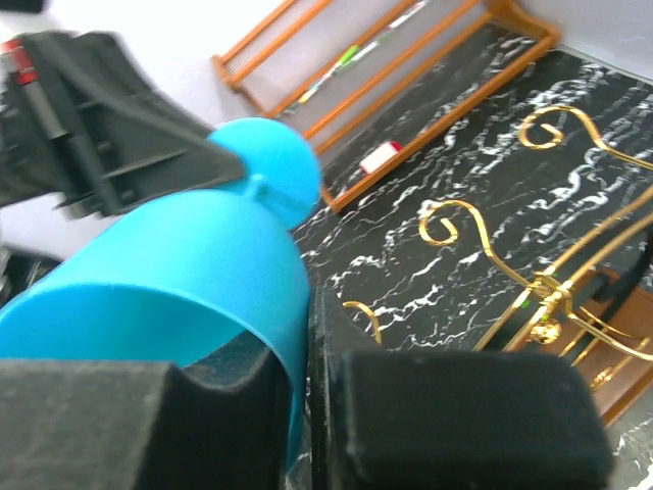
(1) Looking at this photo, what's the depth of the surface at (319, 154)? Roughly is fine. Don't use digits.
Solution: Eighty-six centimetres.
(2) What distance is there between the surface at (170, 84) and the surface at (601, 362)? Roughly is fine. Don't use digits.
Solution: Seventy-four centimetres.
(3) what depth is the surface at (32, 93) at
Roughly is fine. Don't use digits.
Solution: Twenty-one centimetres.
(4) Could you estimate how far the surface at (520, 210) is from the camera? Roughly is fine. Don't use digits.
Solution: Fifty-nine centimetres.
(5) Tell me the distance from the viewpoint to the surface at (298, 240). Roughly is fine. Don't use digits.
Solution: Eighty-one centimetres.
